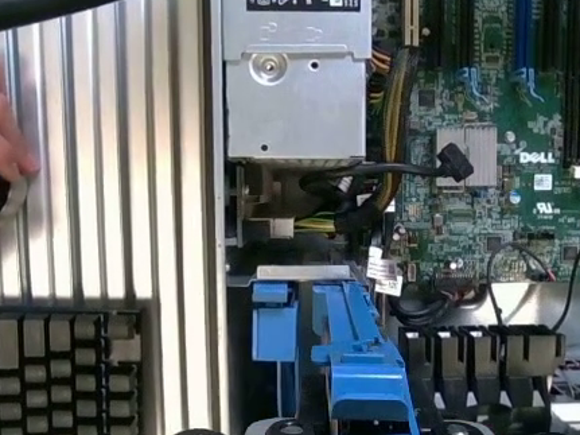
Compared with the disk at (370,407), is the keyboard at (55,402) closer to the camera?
no
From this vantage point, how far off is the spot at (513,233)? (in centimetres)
The depth is 38.9 centimetres.
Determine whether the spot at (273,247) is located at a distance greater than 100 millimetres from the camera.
yes
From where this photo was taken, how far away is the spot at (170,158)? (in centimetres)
Its depth is about 41.6 centimetres.
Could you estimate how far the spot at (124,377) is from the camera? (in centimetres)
Around 38.6 centimetres.
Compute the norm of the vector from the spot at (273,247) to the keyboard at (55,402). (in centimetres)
It's about 22.9 centimetres.
